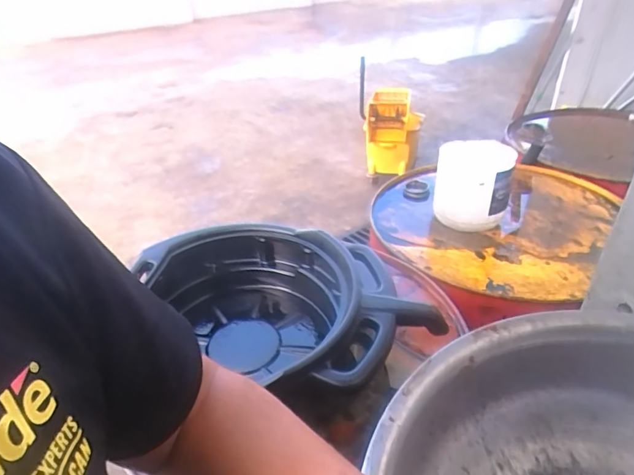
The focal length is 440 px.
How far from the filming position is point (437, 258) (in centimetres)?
90.6

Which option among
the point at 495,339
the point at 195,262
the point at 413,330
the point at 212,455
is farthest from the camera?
the point at 195,262

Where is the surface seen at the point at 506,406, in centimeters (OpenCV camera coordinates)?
(22.2, 19.9, 53.5)

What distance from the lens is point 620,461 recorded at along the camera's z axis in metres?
0.531

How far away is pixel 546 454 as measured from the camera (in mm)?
532

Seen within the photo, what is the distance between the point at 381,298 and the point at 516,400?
0.201 m

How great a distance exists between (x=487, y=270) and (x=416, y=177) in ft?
1.212

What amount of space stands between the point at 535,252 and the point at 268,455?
75.0 centimetres

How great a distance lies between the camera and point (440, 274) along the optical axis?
85.6 cm

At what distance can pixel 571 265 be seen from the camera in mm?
865

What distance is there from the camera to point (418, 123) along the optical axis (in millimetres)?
2602

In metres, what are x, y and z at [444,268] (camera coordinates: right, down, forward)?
(0.247, 0.060, 0.876)

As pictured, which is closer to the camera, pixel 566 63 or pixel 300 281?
pixel 300 281

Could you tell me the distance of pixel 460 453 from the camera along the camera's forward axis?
1.749ft

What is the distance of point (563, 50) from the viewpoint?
7.178 ft

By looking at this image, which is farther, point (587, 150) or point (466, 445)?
point (587, 150)

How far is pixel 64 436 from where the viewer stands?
17.9 centimetres

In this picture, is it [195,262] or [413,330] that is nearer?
[413,330]

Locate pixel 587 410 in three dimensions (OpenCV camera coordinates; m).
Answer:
(0.314, 0.202, 0.535)

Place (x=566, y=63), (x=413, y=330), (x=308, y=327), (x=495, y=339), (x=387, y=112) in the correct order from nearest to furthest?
(x=495, y=339) → (x=413, y=330) → (x=308, y=327) → (x=566, y=63) → (x=387, y=112)

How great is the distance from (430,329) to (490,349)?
135mm

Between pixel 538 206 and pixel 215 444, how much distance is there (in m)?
0.980

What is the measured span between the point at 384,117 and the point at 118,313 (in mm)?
2548
